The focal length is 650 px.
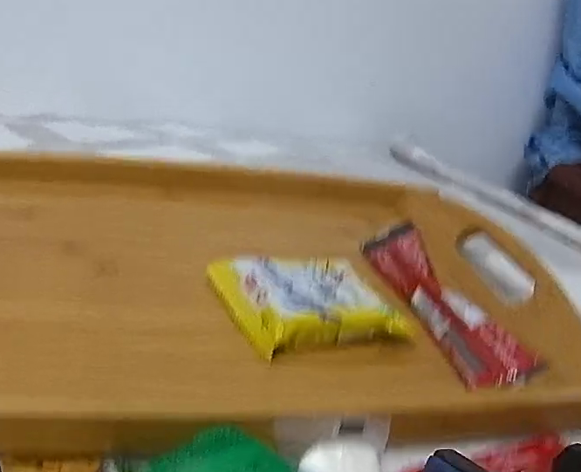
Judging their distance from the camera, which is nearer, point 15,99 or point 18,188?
point 18,188

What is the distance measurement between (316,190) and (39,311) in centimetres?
24.4

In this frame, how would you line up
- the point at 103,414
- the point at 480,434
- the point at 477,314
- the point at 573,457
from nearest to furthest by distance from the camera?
the point at 573,457 < the point at 103,414 < the point at 480,434 < the point at 477,314

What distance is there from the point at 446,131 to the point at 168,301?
0.61 meters

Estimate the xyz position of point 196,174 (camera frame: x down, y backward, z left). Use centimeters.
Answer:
(-4.3, -44.6, 6.4)

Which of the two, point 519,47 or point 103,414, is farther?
point 519,47

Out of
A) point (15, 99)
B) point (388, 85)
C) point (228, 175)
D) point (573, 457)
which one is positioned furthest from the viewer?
point (388, 85)

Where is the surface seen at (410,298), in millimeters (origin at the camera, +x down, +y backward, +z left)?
(34, -358, -67)

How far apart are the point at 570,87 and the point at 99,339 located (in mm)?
689

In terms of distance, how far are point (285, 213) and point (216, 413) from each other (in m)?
0.24

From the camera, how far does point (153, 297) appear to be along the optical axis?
0.31 metres

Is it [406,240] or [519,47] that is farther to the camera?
[519,47]

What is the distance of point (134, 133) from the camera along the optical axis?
0.64 metres

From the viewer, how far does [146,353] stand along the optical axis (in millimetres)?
273

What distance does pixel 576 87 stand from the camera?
74.9cm

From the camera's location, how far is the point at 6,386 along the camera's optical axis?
0.23 meters

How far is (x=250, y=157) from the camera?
2.006 ft

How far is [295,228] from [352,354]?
13.6cm

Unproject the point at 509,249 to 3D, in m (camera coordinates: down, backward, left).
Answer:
(0.007, -0.395, -0.138)

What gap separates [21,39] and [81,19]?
7.0 centimetres

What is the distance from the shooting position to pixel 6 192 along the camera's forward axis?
39.0 cm

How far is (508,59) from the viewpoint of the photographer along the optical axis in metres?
0.81

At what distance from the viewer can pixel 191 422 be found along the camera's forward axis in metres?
0.22
